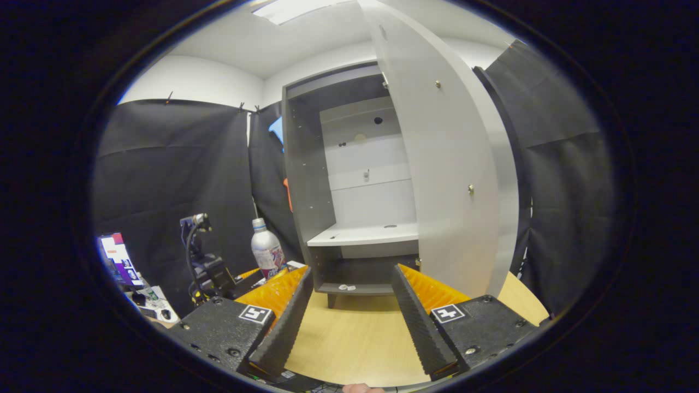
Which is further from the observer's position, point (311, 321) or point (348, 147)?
point (348, 147)

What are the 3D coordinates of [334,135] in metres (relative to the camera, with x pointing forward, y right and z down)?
(0.671, -0.069, -0.303)

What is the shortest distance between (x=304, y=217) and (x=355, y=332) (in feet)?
1.397

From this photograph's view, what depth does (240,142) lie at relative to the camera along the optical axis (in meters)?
0.911

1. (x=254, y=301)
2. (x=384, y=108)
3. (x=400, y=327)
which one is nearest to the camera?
(x=254, y=301)

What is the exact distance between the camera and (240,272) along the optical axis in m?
0.782

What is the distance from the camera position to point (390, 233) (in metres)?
0.425

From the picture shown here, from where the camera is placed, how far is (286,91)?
46.6 cm

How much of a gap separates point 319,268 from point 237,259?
622 mm

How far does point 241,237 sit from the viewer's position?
2.806 feet

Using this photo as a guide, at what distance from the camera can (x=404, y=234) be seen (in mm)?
388

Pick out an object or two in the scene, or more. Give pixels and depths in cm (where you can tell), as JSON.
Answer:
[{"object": "bottle", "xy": [266, 248]}, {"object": "bench", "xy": [355, 338]}, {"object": "cabinet", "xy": [360, 185], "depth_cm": 65.8}]

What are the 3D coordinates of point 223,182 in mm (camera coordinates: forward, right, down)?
(804, -732, -122)

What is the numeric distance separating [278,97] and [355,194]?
1.245 meters

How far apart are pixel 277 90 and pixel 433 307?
175.9cm

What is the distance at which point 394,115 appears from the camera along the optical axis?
60.4 centimetres

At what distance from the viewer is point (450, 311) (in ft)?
0.200

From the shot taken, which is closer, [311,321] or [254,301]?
[254,301]
